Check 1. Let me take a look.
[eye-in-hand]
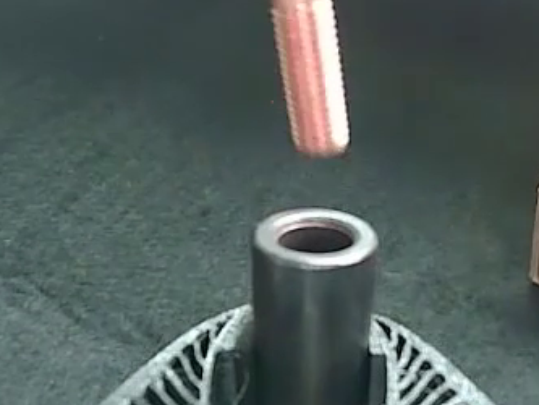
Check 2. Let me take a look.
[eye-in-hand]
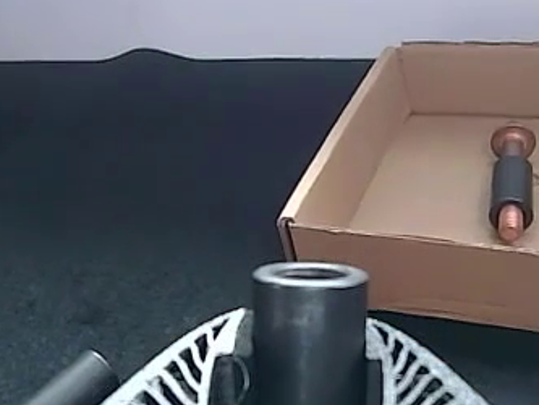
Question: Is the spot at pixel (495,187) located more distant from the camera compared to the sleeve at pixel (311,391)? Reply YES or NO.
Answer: YES.

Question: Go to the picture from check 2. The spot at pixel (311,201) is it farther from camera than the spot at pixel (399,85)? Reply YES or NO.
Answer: NO.

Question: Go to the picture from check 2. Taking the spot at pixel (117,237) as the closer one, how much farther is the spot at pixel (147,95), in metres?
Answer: 0.143 metres.

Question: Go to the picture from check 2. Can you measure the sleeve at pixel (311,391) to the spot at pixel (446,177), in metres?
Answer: 0.253 metres.

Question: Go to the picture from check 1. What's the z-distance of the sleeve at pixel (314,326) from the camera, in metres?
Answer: 0.108 metres.

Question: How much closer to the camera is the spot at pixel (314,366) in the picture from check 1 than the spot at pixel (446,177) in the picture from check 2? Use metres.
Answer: 0.243 metres.

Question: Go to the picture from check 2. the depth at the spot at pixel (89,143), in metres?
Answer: 0.486 metres.

